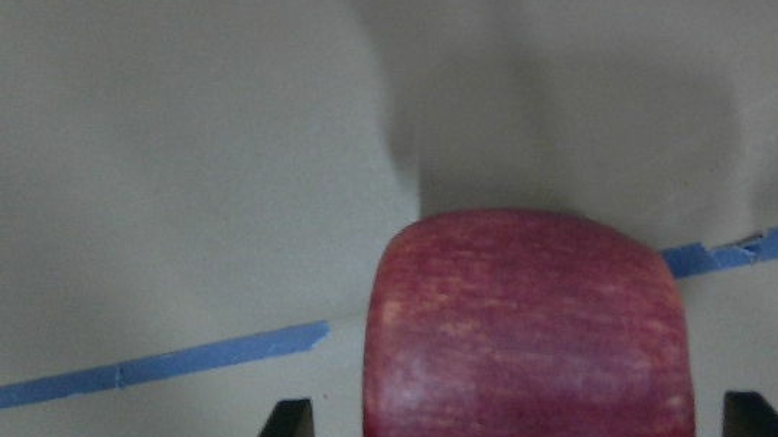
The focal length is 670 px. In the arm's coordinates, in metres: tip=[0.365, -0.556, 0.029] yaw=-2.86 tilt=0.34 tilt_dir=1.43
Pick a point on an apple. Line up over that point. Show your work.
Apple: pixel (527, 388)
Going straight down, the gripper lands at: (523, 322)
Gap right in the picture ≈ 0.004 m
Gap up in the picture ≈ 0.030 m (as if seen from straight overhead; perspective puts the point's pixel below the landing spot)
Picture right, in the arm's axes = (cos(yaw), sin(yaw)) = (cos(-2.86), sin(-2.86)) = (-0.961, -0.278)
Picture up, in the arm's axes = (-sin(yaw), cos(yaw)) = (0.278, -0.961)
Move = gap right * picture right + gap up * picture up = 0.004 * (-0.961, -0.278) + 0.030 * (0.278, -0.961) = (0.004, -0.030) m
Goal = tip + move = (0.365, -0.556) + (0.004, -0.030) = (0.369, -0.586) m
Length of the move = sqrt(0.004^2 + (-0.030)^2) = 0.030 m
Lined up before moving (within 0.02 m)? 0.030 >= 0.02, so no
